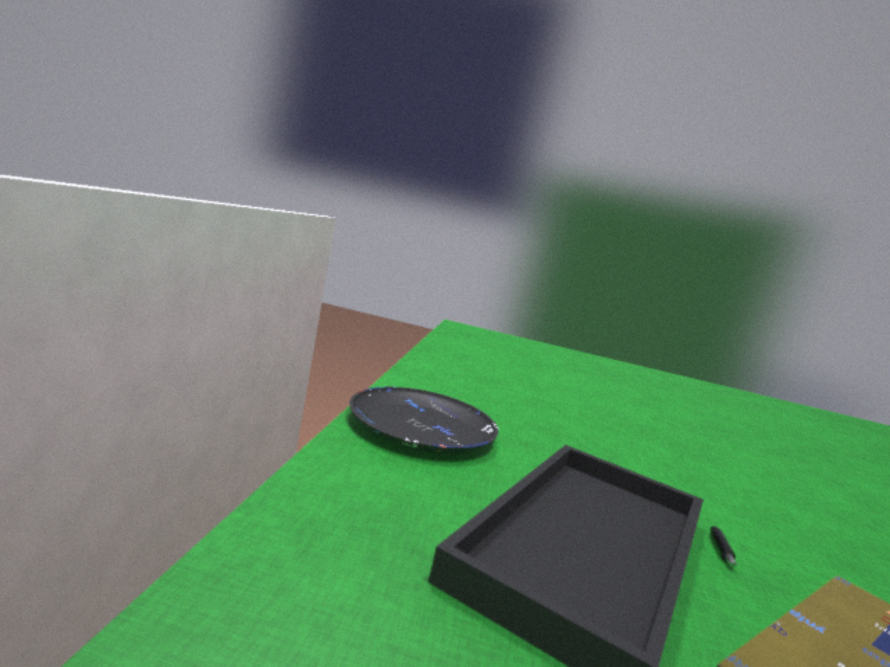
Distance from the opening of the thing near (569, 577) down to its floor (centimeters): 1.6
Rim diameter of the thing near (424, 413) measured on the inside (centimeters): 14.1
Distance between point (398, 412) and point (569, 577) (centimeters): 26.3
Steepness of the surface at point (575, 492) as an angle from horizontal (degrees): 0
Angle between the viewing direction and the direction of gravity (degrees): 79
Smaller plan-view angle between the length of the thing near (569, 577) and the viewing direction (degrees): 28
